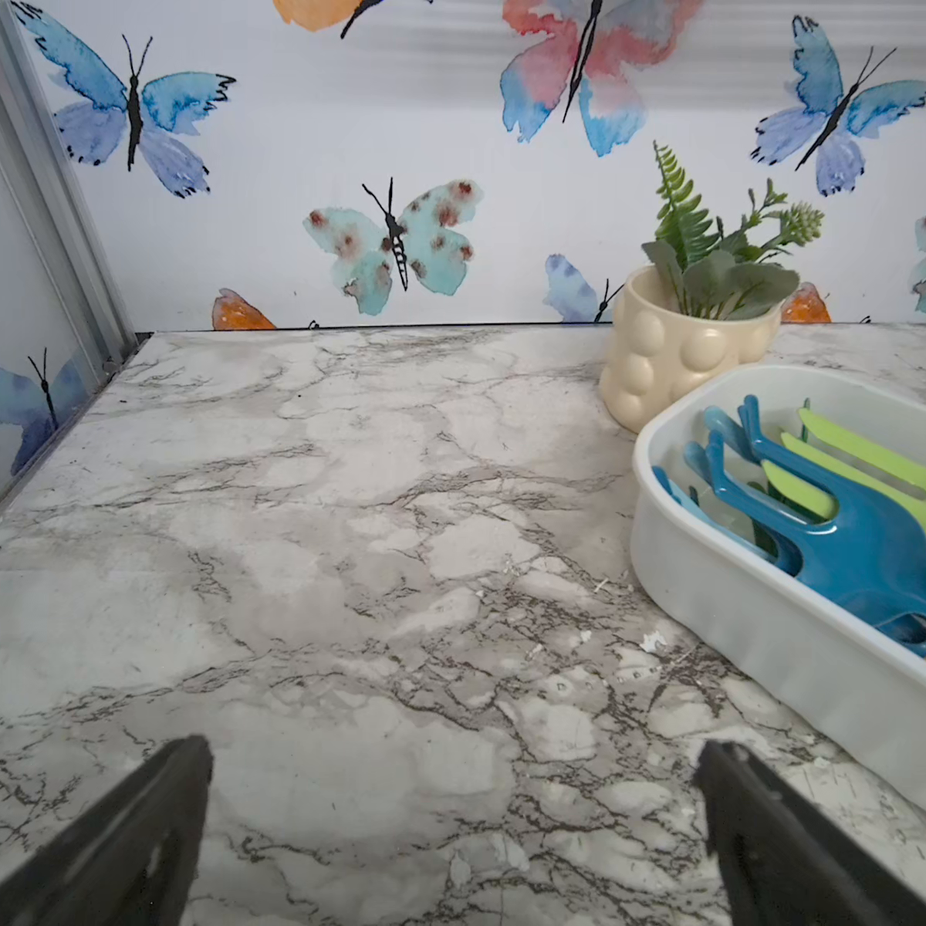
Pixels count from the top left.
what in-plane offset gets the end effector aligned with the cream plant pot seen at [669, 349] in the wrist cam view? 128 millimetres right and 10 millimetres up should do it.
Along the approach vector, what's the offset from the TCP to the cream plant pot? I'd say 242 millimetres.
